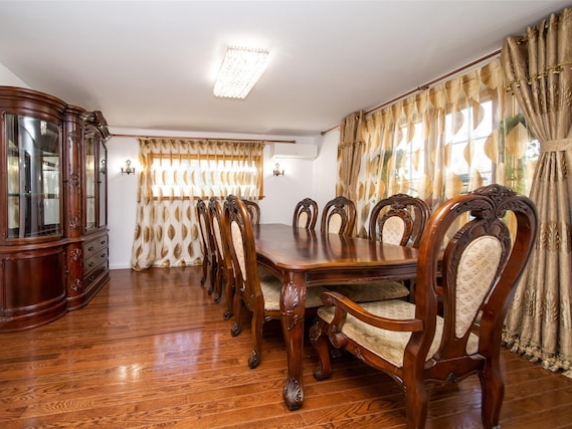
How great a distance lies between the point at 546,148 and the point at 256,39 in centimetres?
212

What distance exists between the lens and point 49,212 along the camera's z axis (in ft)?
8.56

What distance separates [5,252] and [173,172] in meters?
2.68

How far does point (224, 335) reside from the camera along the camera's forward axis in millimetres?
2310

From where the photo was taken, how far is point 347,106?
3773 millimetres

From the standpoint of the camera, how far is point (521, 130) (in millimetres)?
2222

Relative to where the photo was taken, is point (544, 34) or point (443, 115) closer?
point (544, 34)

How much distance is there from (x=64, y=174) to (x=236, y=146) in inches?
106

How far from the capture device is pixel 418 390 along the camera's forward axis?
1083 mm

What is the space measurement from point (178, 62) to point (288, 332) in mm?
2324

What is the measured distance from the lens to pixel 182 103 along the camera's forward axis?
348 centimetres

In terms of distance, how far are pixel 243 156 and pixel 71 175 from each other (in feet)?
8.81

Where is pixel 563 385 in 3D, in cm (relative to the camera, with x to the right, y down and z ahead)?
(162, 100, 173)

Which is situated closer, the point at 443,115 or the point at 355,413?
the point at 355,413

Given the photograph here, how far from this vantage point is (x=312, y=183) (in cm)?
558

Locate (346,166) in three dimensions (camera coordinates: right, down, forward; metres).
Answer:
(0.87, -0.70, 4.22)

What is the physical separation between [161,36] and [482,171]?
2758 mm

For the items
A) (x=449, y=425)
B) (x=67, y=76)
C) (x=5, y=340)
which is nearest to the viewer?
(x=449, y=425)

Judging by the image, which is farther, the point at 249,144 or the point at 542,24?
the point at 249,144

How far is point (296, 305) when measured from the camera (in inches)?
57.1

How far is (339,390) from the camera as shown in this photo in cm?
165

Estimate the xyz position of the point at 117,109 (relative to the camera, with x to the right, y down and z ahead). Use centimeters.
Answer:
(-217, -135, 362)

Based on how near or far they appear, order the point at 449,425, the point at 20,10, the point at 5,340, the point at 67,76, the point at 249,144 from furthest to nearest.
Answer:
1. the point at 249,144
2. the point at 67,76
3. the point at 5,340
4. the point at 20,10
5. the point at 449,425
